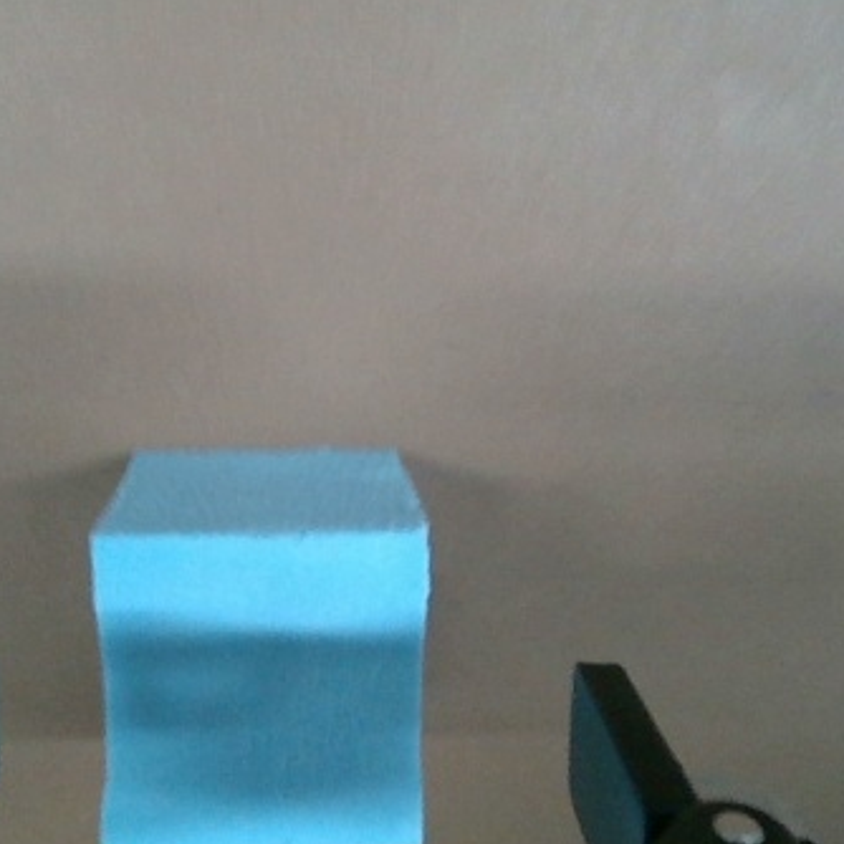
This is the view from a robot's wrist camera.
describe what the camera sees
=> A light blue foam-like block sits on a plain brownish-grey surface, with a dark gripper finger poking in at the lower right.
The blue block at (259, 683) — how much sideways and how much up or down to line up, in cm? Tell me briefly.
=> Approximately 0.4 cm left and 0.6 cm up.
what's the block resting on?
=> a plain brownish-grey surface
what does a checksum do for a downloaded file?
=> It lets you check that the file wasn't corrupted or changed along the way.
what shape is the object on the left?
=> It's a rectangular block with flat faces.
